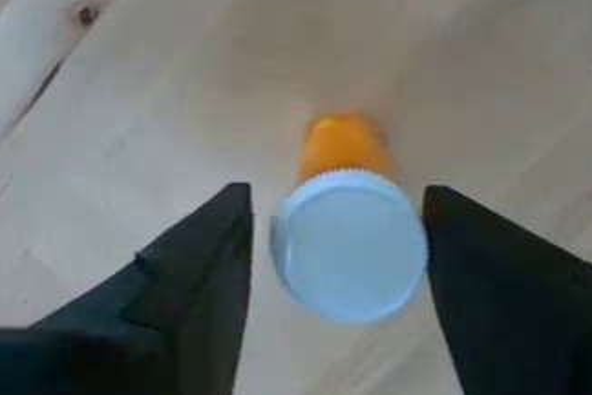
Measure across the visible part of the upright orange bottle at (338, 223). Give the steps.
True span: about 2.4 cm
Endpoints: (273, 253), (404, 193)
Span in the image = sqrt((404 - 273)^2 + (253 - 193)^2) = 144 px
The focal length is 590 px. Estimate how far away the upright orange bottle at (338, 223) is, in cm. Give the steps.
Depth = focal length * true span / span in the image = 590 * 2.4 / 144 = 9.8 cm
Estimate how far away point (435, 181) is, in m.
0.15
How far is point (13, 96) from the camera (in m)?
0.15
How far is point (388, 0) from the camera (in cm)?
14.5
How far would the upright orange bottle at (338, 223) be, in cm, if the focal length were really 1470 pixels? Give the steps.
Depth = focal length * true span / span in the image = 1470 * 2.4 / 144 = 24.5 cm
